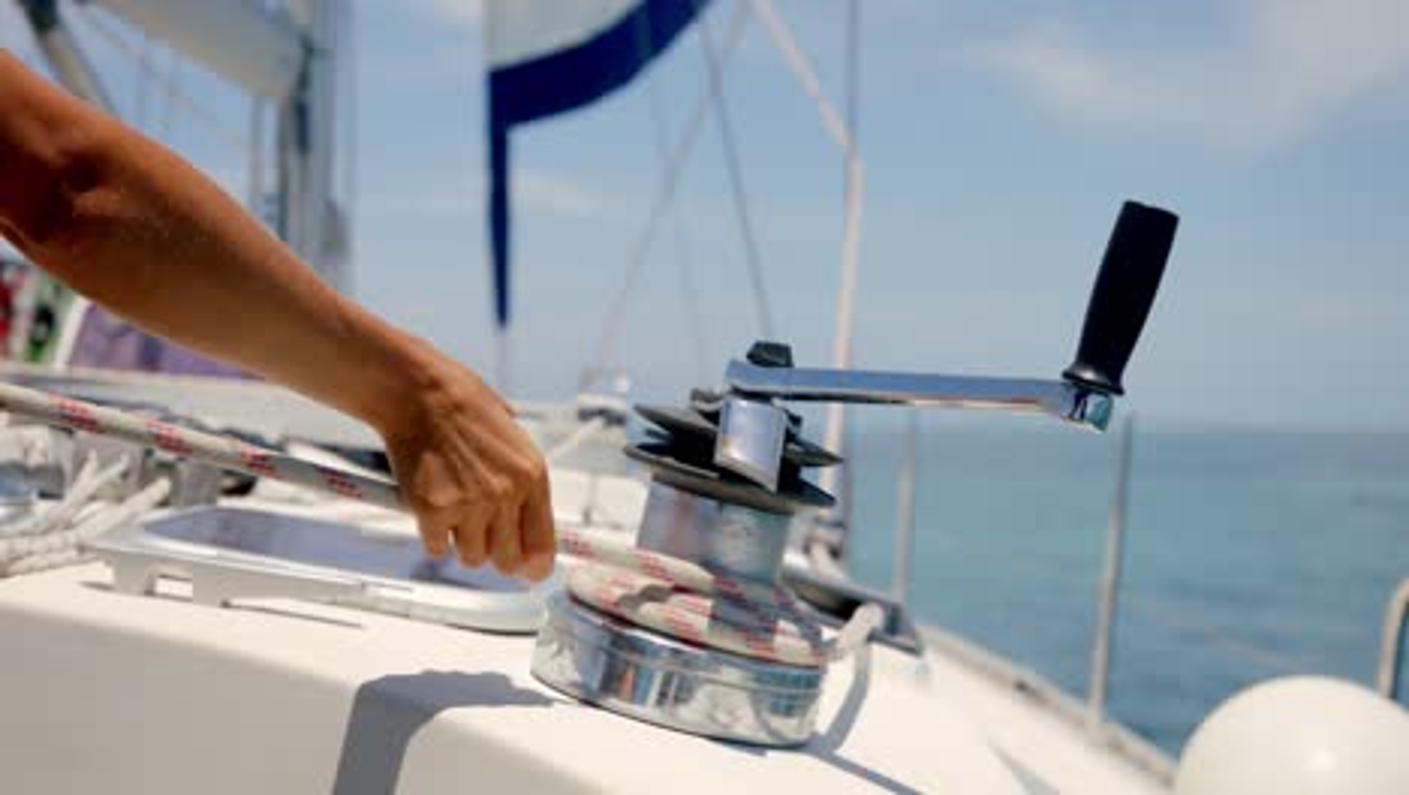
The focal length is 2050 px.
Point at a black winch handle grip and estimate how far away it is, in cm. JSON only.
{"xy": [1121, 296], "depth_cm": 122.6}
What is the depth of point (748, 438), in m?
1.274
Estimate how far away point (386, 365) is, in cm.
123.1
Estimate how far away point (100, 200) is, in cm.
110.5
